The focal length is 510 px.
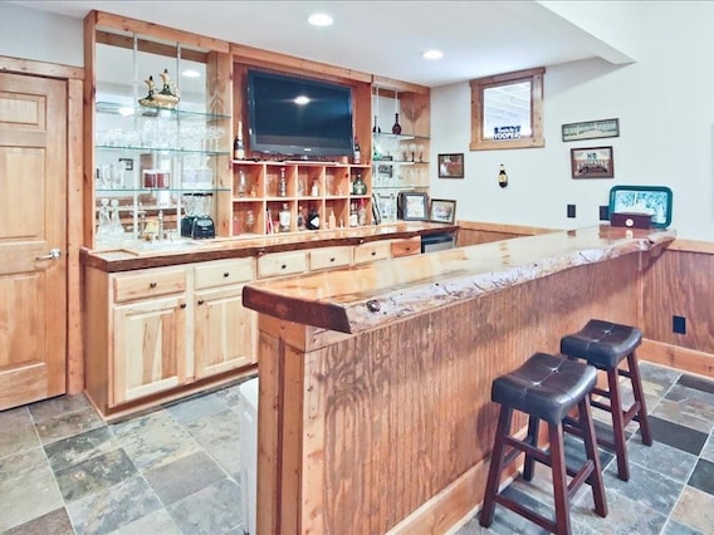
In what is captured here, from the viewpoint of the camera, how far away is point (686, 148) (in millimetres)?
3494

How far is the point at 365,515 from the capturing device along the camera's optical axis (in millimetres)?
1657

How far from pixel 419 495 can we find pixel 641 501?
1.04 metres

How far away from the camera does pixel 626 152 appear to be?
12.5 feet

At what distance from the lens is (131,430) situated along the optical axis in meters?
2.87

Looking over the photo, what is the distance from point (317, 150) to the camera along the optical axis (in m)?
4.38

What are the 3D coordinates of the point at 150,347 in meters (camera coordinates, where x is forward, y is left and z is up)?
(3.08, 1.24, -0.48)

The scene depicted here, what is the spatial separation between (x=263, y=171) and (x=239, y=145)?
0.26 meters

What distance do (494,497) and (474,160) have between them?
3.54 metres

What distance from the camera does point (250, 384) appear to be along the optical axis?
6.34 feet

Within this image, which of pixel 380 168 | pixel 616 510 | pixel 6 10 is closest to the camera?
pixel 616 510

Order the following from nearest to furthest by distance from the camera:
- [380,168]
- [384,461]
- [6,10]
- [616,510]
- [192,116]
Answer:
1. [384,461]
2. [616,510]
3. [6,10]
4. [192,116]
5. [380,168]

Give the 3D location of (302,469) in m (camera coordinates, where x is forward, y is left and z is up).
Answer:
(1.41, 0.15, -0.56)

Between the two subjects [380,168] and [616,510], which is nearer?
[616,510]

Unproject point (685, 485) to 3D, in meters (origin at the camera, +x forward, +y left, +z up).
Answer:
(2.26, -1.49, -0.99)

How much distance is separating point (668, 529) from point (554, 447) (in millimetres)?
670

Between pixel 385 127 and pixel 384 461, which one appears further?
pixel 385 127

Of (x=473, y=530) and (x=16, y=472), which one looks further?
(x=16, y=472)

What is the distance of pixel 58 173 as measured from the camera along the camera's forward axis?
3197 mm

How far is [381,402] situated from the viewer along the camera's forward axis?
65.6 inches

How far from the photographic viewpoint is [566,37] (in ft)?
10.7

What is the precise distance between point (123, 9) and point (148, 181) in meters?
1.03

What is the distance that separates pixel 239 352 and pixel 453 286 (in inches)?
92.3
